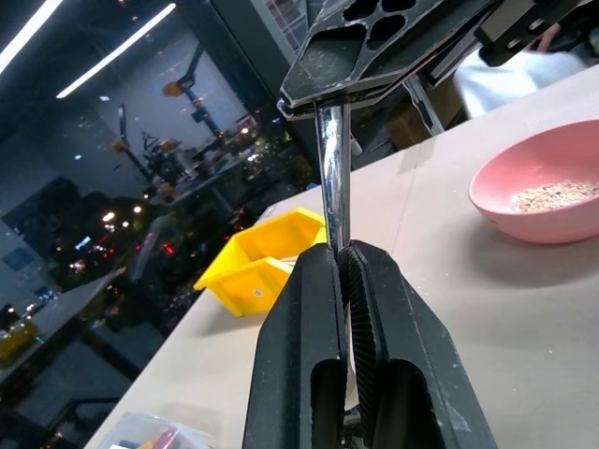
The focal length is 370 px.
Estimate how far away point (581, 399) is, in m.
0.19
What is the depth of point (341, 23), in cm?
9.3
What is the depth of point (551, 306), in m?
0.25
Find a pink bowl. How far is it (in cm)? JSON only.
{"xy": [538, 195], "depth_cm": 32.6}
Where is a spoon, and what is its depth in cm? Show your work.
Location: (333, 183)
Endpoints: (332, 101), (341, 249)
Apparent size = sqrt((341 - 332)^2 + (249 - 101)^2) = 148 px
Real size: about 3.9 cm
Distance = focal length * real size / apparent size = 370 * 3.9 / 148 = 9.8 cm
